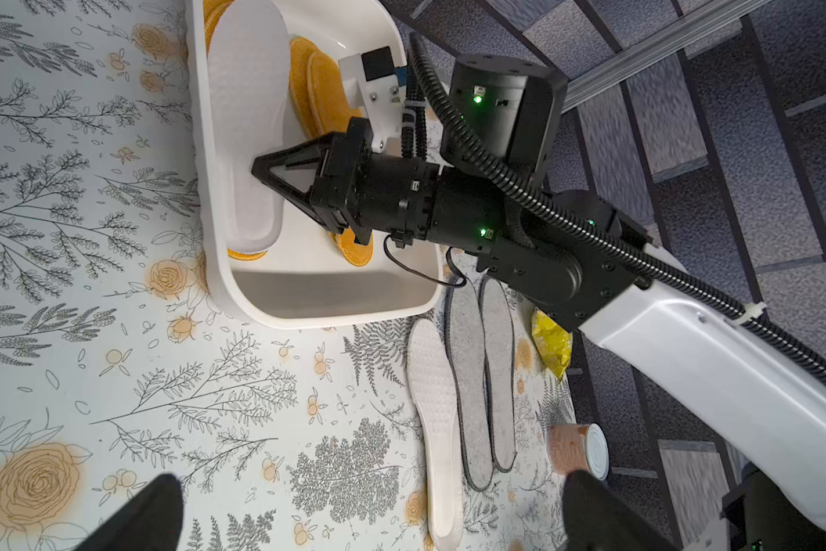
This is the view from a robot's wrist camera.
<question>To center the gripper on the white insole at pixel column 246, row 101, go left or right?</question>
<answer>Left</answer>
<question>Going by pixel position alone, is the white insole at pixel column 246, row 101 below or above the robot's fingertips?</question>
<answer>Above</answer>
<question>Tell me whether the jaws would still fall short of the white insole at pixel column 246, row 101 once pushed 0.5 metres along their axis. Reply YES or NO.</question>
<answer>NO</answer>
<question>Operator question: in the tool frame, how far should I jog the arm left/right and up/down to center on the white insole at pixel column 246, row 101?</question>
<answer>Left 0.107 metres, then up 0.053 metres</answer>
